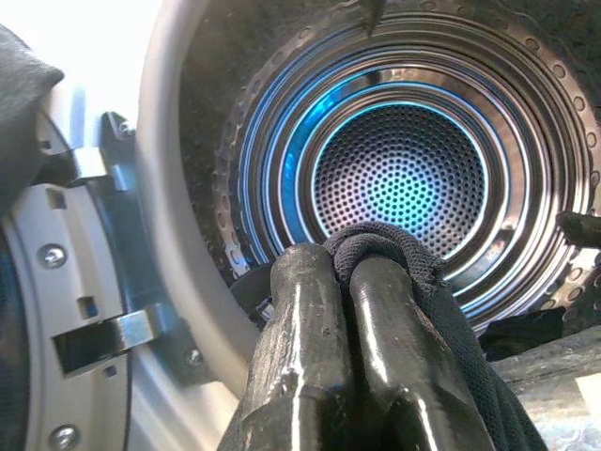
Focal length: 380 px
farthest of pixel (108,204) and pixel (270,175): Pixel (270,175).
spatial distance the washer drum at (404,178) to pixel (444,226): 123 millimeters.
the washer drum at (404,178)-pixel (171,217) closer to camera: Pixel (171,217).
